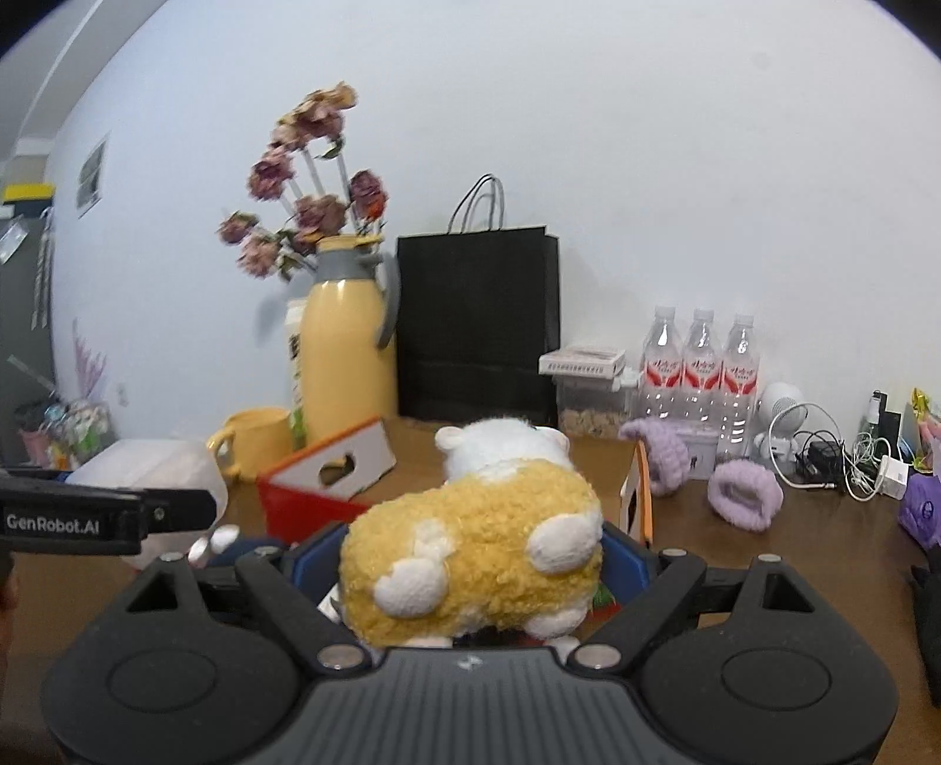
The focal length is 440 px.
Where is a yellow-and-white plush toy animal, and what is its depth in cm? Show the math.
Location: (501, 548)
Opposite edges: (346, 538), (601, 525)
Apparent size = √((601 - 346)² + (538 - 525)²) = 255 px
Real size ≈ 7.2 cm
Distance = focal length × real size / apparent size = 440 × 7.2 / 255 = 12.4 cm
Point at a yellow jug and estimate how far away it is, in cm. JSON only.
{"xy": [347, 325], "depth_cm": 53.6}
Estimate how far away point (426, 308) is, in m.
0.65
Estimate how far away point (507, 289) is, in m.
0.59
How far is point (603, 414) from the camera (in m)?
0.57
